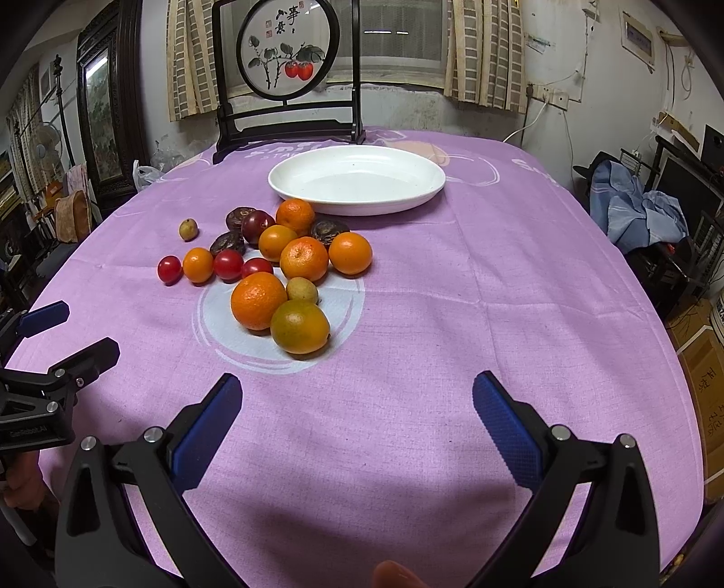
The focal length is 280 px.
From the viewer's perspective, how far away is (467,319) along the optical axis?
213 mm

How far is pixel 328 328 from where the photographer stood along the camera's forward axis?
0.617 feet

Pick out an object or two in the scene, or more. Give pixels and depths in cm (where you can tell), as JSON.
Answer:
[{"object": "small yellow-green fruit", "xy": [188, 229], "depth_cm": 30.2}, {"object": "round painted screen", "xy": [290, 54]}, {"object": "empty white oval plate", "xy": [426, 181], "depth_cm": 39.2}]

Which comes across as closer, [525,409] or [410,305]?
[525,409]

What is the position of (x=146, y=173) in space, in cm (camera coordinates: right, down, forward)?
(-100.6, -58.1, 93.8)

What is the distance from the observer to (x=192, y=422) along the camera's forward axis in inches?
2.70

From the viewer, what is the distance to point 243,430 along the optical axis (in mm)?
151

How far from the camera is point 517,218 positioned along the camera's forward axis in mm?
327

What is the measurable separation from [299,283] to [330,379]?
82 mm

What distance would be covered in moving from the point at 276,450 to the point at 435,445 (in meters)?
0.095

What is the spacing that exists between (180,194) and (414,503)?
1.819ft

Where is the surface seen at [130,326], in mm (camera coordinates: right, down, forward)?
(-229, 31, 210)

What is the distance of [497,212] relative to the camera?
0.335 metres

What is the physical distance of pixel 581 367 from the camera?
0.168 m

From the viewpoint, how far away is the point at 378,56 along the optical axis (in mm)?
861

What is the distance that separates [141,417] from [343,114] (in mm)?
1265

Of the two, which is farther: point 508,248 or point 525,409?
point 508,248

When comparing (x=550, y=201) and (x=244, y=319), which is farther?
(x=550, y=201)
